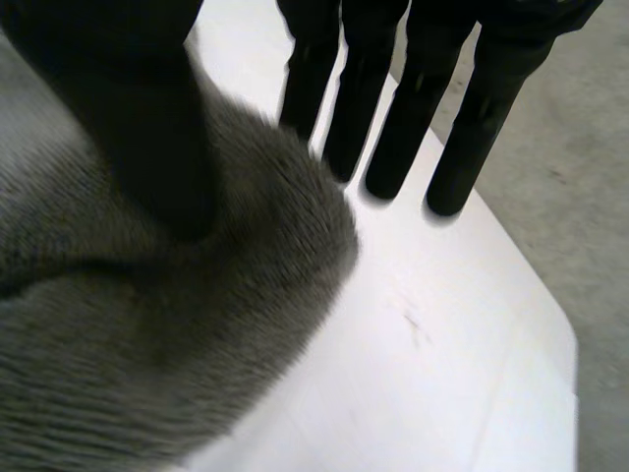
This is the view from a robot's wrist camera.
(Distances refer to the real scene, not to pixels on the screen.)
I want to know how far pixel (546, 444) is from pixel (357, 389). about 26.4 cm
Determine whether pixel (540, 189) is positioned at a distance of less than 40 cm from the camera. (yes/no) no
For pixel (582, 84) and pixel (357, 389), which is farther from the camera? pixel (582, 84)
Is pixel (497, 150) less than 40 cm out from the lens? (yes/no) no
